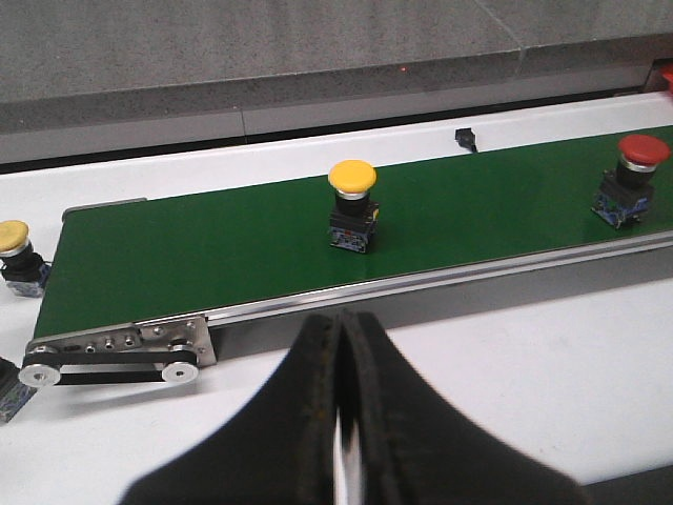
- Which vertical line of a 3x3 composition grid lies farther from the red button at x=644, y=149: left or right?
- left
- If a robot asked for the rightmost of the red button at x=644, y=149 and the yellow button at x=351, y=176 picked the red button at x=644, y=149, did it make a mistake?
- no
